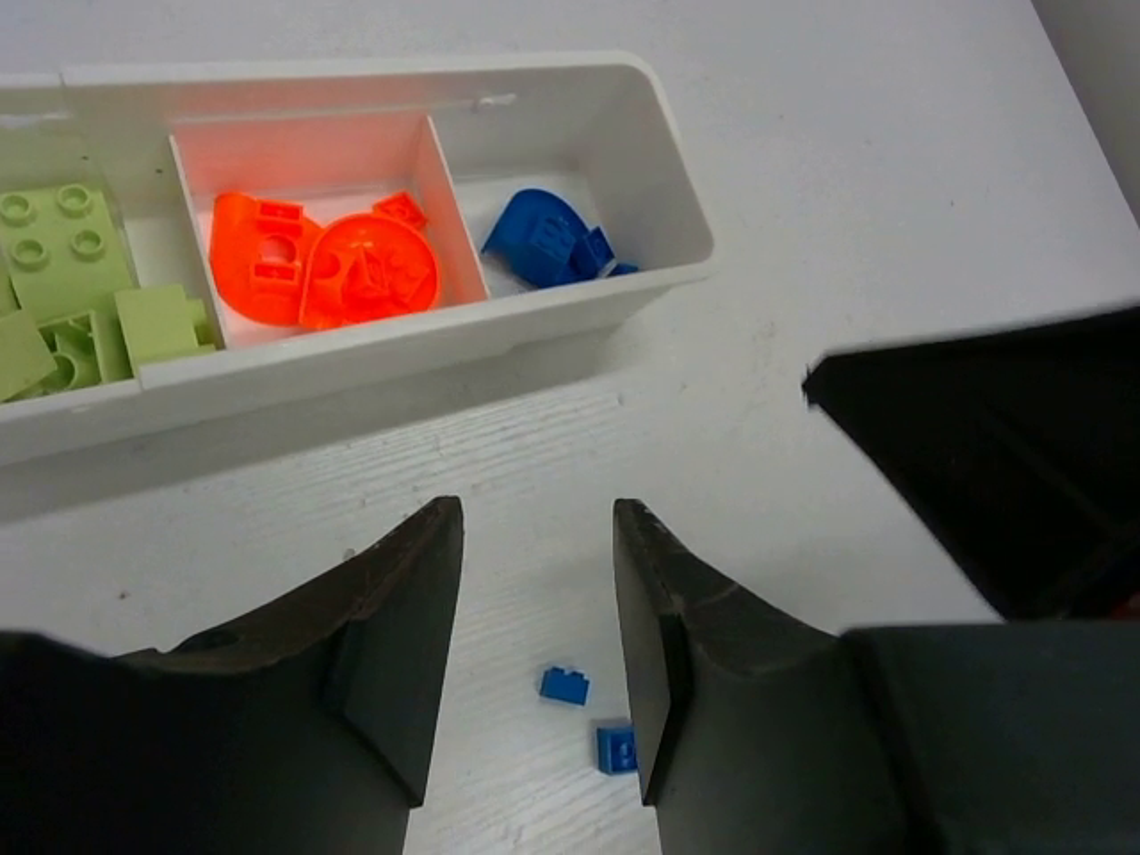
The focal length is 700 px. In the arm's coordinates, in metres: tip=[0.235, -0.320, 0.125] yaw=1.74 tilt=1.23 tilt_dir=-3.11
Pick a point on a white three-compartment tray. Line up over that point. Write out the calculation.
White three-compartment tray: at (330, 138)
Going straight down, the gripper lands at: (447, 577)
Error right in the picture ~ -0.058 m
Error up in the picture ~ 0.150 m
Picture right, in the arm's axes = (cos(yaw), sin(yaw)) = (cos(1.74), sin(1.74)) = (-0.168, 0.986)
Picture up, in the arm's axes = (-sin(yaw), cos(yaw)) = (-0.986, -0.168)
Move = error right * picture right + error up * picture up = -0.058 * (-0.168, 0.986) + 0.150 * (-0.986, -0.168) = (-0.138, -0.082) m
Target = tip + move = (0.235, -0.320) + (-0.138, -0.082) = (0.097, -0.402) m
Length of the move = sqrt((-0.138)**2 + (-0.082)**2) = 0.161 m
Lined up before the move (within 0.02 m)? 0.161 >= 0.02, so no
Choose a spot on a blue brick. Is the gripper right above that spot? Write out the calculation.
Blue brick: at (567, 686)
Going straight down, the gripper lands at: (447, 577)
Error right in the picture ~ 0.045 m
Error up in the picture ~ -0.039 m
Picture right, in the arm's axes = (cos(yaw), sin(yaw)) = (cos(1.74), sin(1.74)) = (-0.168, 0.986)
Picture up, in the arm's axes = (-sin(yaw), cos(yaw)) = (-0.986, -0.168)
Move = error right * picture right + error up * picture up = 0.045 * (-0.168, 0.986) + (-0.039) * (-0.986, -0.168) = (0.031, 0.051) m
Target = tip + move = (0.235, -0.320) + (0.031, 0.051) = (0.266, -0.269) m
Length of the move = sqrt(0.031**2 + 0.051**2) = 0.060 m
Lined up (within 0.02 m)? 0.060 >= 0.02, so no
